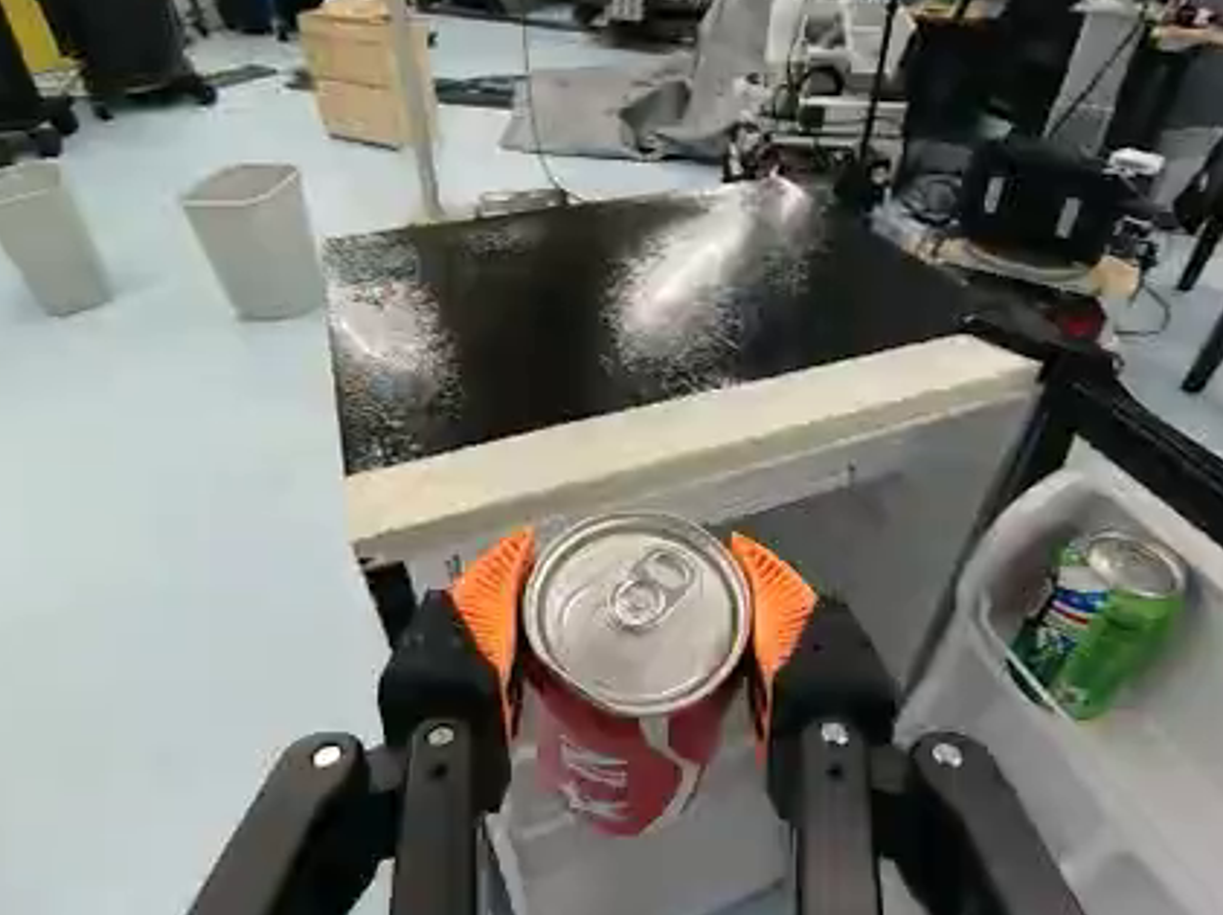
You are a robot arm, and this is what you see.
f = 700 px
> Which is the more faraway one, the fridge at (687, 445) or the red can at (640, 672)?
fridge
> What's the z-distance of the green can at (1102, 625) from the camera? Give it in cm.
38.9
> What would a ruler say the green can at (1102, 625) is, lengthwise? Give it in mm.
122
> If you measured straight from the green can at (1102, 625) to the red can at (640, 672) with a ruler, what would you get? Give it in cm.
34.7
